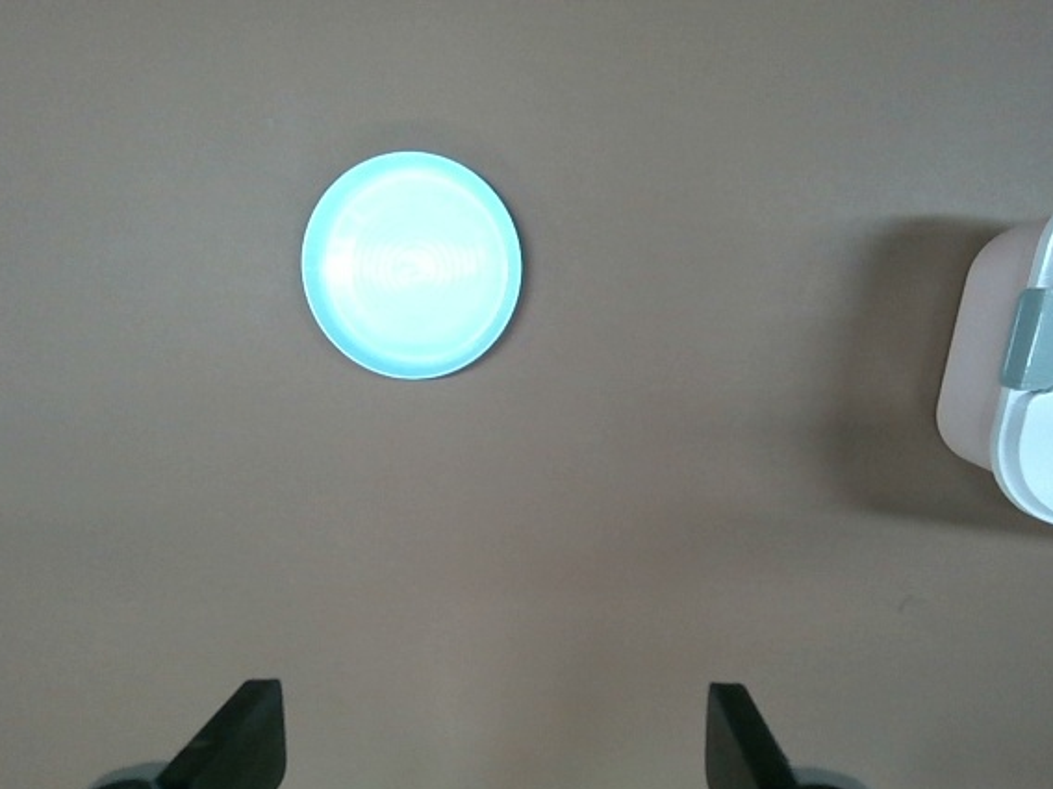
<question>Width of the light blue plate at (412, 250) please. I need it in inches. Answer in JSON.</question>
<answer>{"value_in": 7.2}</answer>
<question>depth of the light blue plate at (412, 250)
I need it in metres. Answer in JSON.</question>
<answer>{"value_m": 0.605}</answer>
